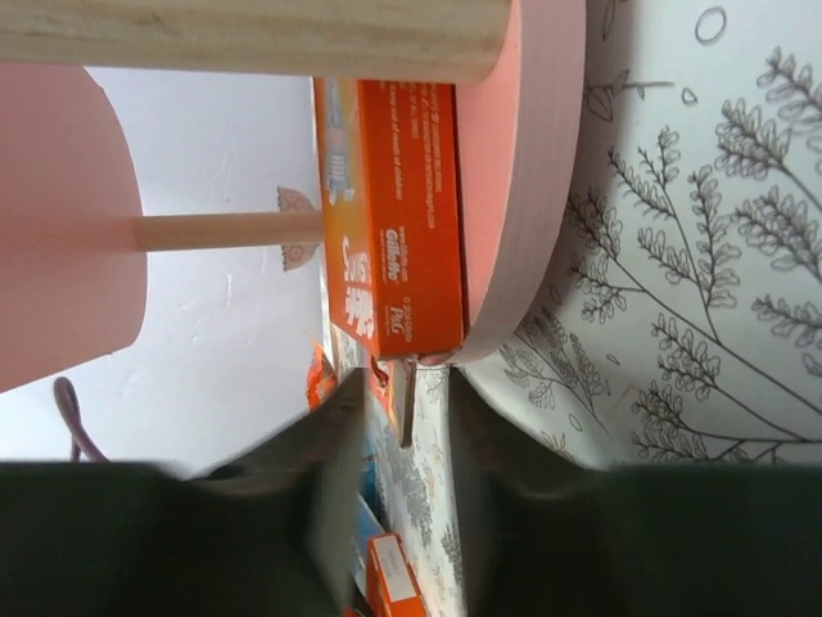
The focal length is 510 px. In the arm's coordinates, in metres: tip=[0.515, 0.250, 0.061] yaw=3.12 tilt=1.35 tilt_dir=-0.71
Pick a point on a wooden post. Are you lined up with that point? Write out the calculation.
Wooden post: pixel (446, 41)
Going straight down, the gripper lands at: (537, 366)
Gap right in the picture ≈ 0.033 m, after correcting for the viewing angle (in raw pixels, the point is left of the landing spot)
Gap up in the picture ≈ 0.083 m
Picture right, in the arm's axes = (cos(yaw), sin(yaw)) = (cos(3.12), sin(3.12)) = (-1.000, 0.022)
Picture up, in the arm's axes = (-sin(yaw), cos(yaw)) = (-0.022, -1.000)
Move = gap right * picture right + gap up * picture up = 0.033 * (-1.000, 0.022) + 0.083 * (-0.022, -1.000) = (-0.035, -0.082) m
Goal = tip + move = (0.515, 0.250) + (-0.035, -0.082) = (0.480, 0.168) m
Distance to move = sqrt((-0.035)^2 + (-0.082)^2) = 0.089 m
Lined up (within 0.02 m)? 0.089 >= 0.02, so no
